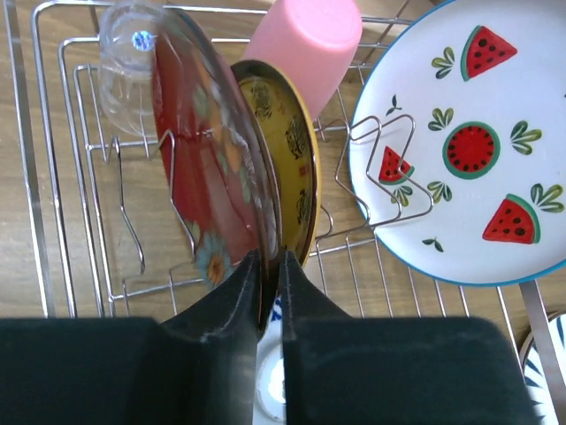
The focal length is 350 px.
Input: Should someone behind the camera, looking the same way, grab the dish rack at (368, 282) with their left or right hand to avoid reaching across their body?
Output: right
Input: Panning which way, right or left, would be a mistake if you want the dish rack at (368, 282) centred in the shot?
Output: left
